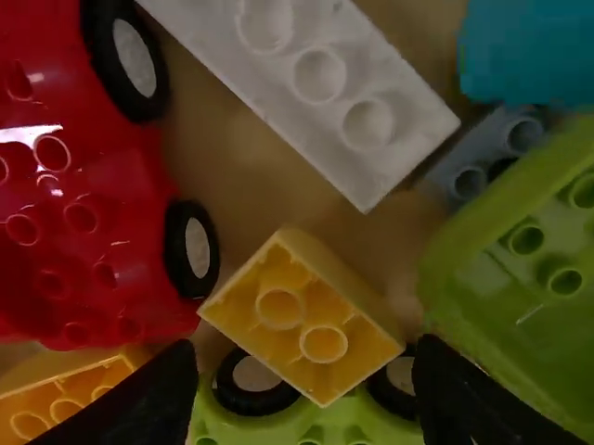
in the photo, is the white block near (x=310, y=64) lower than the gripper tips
No.
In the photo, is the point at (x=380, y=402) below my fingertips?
Yes.
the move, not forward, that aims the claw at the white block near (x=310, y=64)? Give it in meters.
0.001 metres to the right and 0.069 metres up, then it's aligned.
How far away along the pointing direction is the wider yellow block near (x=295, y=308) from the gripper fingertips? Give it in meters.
Approximately 0.006 metres.
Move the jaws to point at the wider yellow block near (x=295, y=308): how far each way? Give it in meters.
Go 0.003 metres to the left and 0.011 metres up.
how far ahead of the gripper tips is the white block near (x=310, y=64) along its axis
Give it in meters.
0.025 metres ahead.
